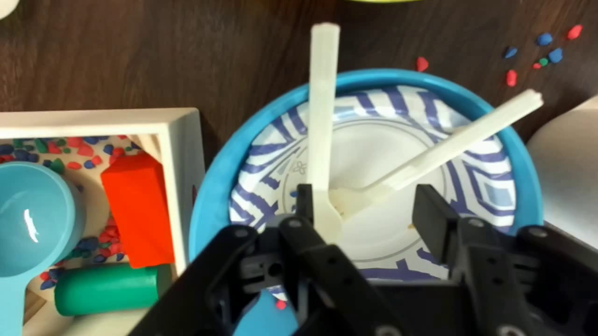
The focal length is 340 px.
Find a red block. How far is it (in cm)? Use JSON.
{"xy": [138, 210], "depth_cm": 18.3}
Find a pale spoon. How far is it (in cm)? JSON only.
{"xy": [322, 102], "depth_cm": 14.4}
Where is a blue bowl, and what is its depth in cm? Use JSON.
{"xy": [210, 206], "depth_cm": 15.9}
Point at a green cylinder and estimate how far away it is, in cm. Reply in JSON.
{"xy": [110, 289], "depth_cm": 20.5}
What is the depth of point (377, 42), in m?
0.204
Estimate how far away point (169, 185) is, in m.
0.155
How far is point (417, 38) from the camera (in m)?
0.205
